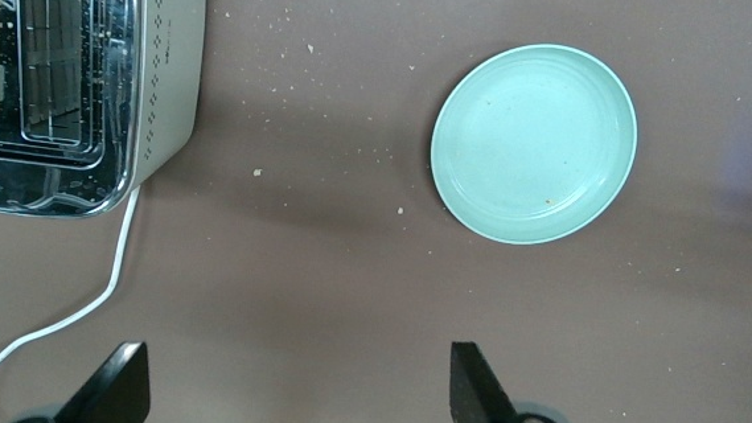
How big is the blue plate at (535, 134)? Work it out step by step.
True size ≈ 19.6 cm
Edge pixels: (432, 144), (635, 144)
Size in the image = 635 - 432 = 203 px
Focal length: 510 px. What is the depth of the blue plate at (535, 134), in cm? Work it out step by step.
Depth = focal length · true size / size in the image = 510 · 19.6 / 203 = 49.2 cm
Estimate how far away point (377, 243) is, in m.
0.541
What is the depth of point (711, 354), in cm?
58.1
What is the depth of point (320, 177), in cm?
52.1
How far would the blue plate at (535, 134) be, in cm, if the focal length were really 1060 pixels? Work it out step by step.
Depth = focal length · true size / size in the image = 1060 · 19.6 / 203 = 102.3 cm
